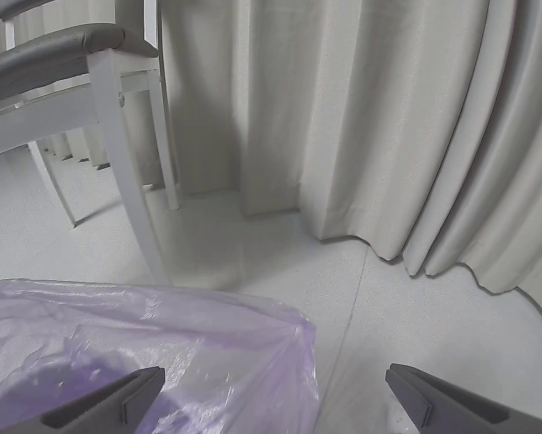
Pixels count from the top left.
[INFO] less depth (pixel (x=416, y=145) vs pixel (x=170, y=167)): Pixel (x=416, y=145)
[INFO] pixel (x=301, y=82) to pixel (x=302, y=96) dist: 3.0 centimeters
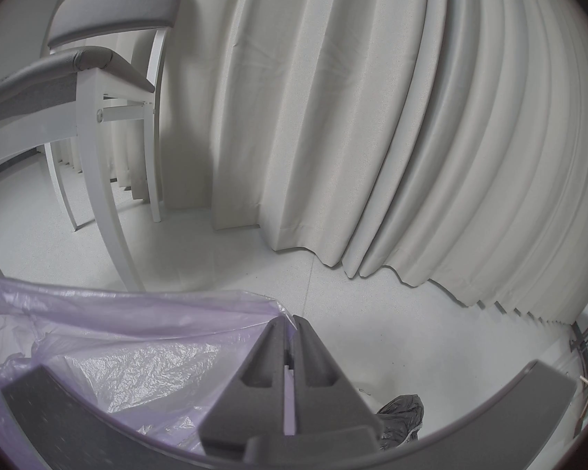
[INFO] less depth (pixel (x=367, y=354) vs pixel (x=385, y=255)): Pixel (x=367, y=354)
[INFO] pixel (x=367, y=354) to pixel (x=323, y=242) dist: 31.0 centimeters
